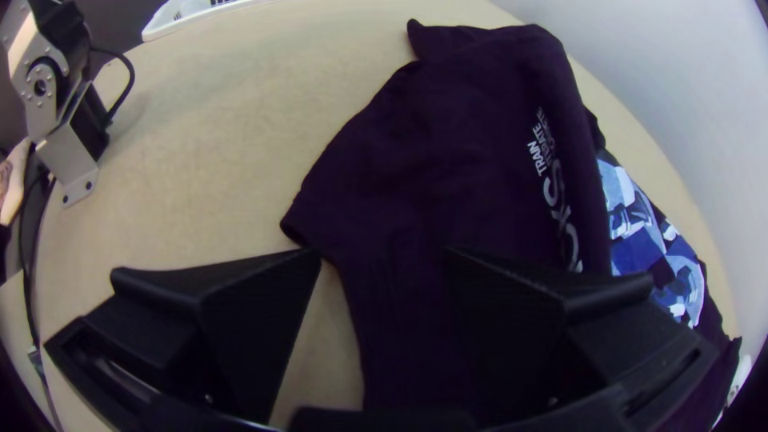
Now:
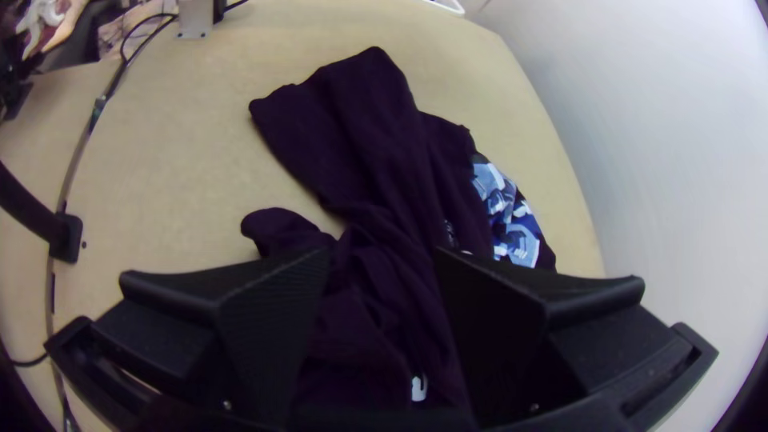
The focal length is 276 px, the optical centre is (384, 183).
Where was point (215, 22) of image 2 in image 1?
[98, 153]
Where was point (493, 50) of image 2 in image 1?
[482, 13]
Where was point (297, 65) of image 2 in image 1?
[242, 173]
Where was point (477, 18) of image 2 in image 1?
out of view
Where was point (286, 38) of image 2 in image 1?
[207, 125]
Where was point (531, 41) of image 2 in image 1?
out of view
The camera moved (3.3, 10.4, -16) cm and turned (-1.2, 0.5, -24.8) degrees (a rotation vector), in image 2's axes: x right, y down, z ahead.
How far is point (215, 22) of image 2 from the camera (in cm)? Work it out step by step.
Same point in image 1: (98, 153)
Lens distortion: too large to triangulate
Depth ≈ 29.9 cm
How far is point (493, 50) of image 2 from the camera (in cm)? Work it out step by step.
Same point in image 1: (482, 13)
Lens distortion: too large to triangulate
Depth ≈ 57.8 cm
